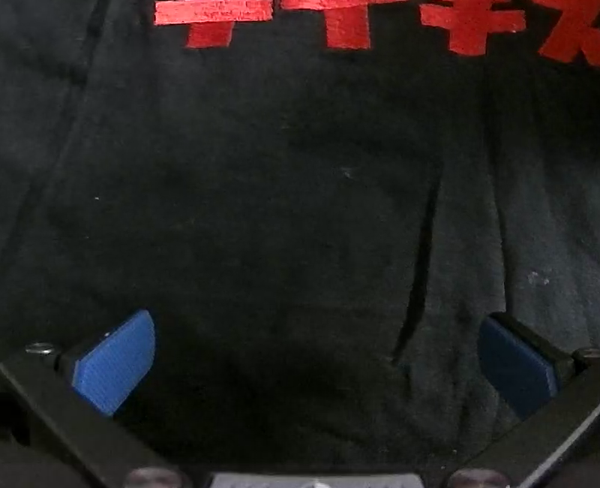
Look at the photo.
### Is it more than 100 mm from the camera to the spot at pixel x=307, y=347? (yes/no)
Yes.

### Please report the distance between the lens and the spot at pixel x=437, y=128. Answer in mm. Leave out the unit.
183

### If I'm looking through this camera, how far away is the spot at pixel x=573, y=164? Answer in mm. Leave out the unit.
183

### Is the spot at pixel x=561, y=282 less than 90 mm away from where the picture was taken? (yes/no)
No.

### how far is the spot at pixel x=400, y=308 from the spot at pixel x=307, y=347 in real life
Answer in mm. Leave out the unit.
32

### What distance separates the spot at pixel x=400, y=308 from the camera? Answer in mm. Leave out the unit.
180

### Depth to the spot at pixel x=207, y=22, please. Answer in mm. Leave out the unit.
181

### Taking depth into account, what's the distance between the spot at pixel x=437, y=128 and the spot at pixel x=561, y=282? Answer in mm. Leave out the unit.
70

